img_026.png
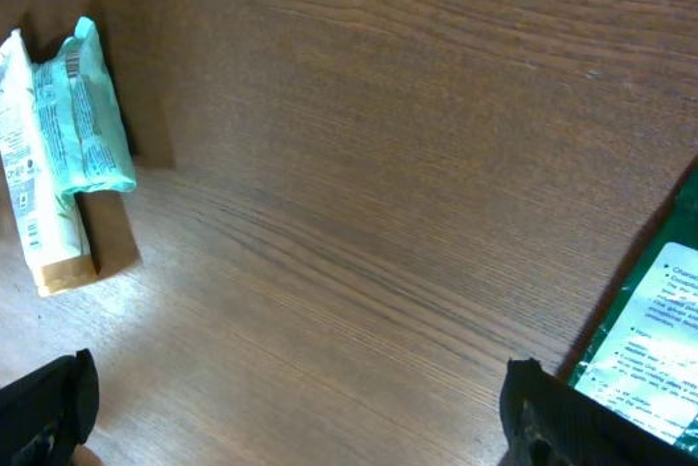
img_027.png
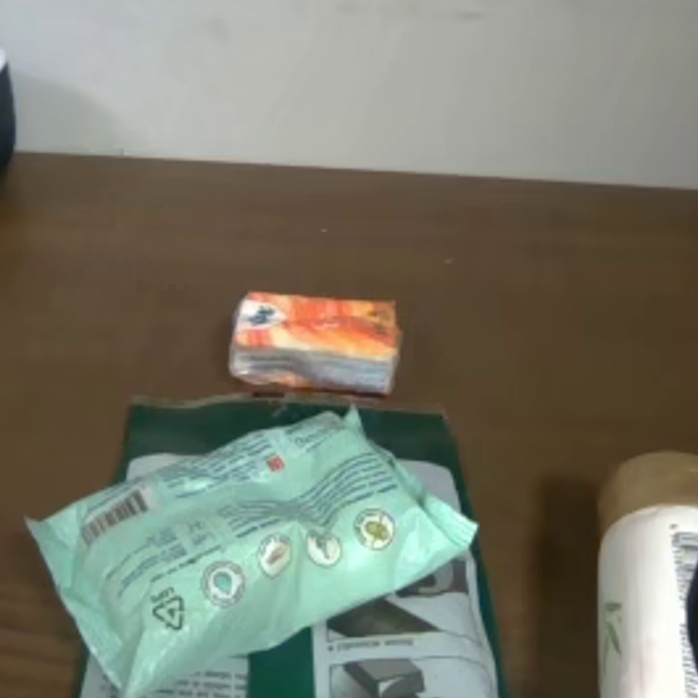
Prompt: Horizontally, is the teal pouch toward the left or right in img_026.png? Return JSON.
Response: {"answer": "left"}

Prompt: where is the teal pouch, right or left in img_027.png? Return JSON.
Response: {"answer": "left"}

